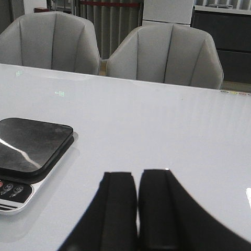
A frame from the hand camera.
Query: Depth to the scale at pixel (14, 146), please. Use a full sentence.
Result: The scene depth at the scale at pixel (14, 146) is 405 millimeters.
Query: Is point (11, 89) in excess of 1200 millimeters from the lens?
Result: No.
Query: Estimate the real-world distance between the scale at pixel (14, 146) and point (143, 117). Use a full sentence.
Result: A straight line from the scale at pixel (14, 146) to point (143, 117) would be 313 millimeters long.
Query: Which is the more faraway one, point (8, 227) or point (23, 143)? Use a full sentence.
Result: Of point (8, 227) and point (23, 143), the one sitting further away is point (23, 143).
Query: please estimate depth for point (9, 53)
Use a full sentence.
Result: From the lens, point (9, 53) is about 1165 millimeters away.
Query: In this image, which is closer: point (143, 117) or point (10, 29)? Use a full sentence.
Result: Of point (143, 117) and point (10, 29), the shallower in depth is point (143, 117).
